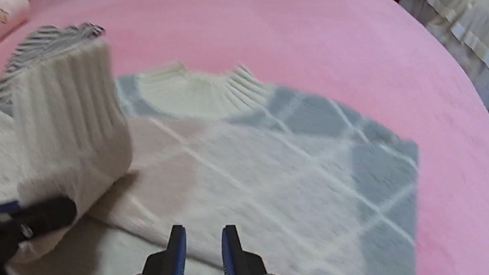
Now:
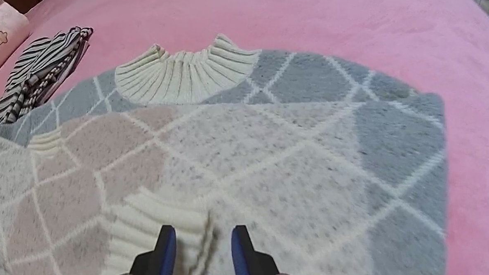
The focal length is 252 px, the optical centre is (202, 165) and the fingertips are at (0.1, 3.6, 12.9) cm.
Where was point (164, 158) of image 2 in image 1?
[196, 165]
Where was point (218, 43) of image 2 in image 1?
[238, 70]
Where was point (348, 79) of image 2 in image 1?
[346, 121]
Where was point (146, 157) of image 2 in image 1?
[178, 161]
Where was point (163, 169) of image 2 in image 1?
[195, 174]
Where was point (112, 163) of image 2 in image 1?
[143, 163]
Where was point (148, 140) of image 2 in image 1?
[180, 148]
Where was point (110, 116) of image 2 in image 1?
[140, 120]
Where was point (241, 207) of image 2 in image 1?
[266, 211]
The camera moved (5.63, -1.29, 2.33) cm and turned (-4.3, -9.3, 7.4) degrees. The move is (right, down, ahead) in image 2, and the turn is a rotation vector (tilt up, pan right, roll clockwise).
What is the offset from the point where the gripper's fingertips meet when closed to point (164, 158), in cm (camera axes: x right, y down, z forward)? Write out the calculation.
In image 1: (196, 165)
Lens distortion: small
Without the rotation = (196, 165) rotated by (4.3, 9.3, -7.4) degrees = (236, 144)
Shift in x = 236 - 164 = 72 px
Pixels from centre = 236 - 202 = 34 px
Depth = (focal length × move right - pixels from centre × move ahead) / shift = (252 × 5.63 - 34 × 2.33) / 72 = (1418.76 - 79.22) / 72 = 1339.54 / 72 = 18.6 cm
Right of the camera = (x - centre x) × depth / focal length = (164 - 202) × 18.6 / 252 = -2.8 cm
Down from the camera = (y - centre y) × depth / focal length = (158 - 165) × 18.6 / 252 = -0.5 cm
From the fingertips = (right, down, depth) - fingertips = (-2.8, -0.5, 18.6) - (0.1, 3.6, 12.9) = (-2.9, -4.1, 5.7) cm
Between the fingers? no
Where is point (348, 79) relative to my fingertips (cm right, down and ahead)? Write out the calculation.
In image 1: (346, 121)
Lens distortion: noticeable, but triangulation still works here
Without the rotation = (346, 121) rotated by (4.3, 9.3, -7.4) degrees = (401, 71)
Shift in x = 401 - 348 = 53 px
Pixels from centre = 401 - 202 = 199 px
Depth = (focal length × move right - pixels from centre × move ahead) / shift = (252 × 5.63 - 199 × 2.33) / 53 = (1418.76 - 463.67) / 53 = 955.09 / 53 = 18.0 cm
Right of the camera ≈ 12.5 cm
Down from the camera ≈ -7.4 cm
From the fingertips = (right, down, depth) - fingertips = (12.5, -7.4, 18.0) - (0.1, 3.6, 12.9) = (12.4, -11.0, 5.1) cm
Between the fingers? no
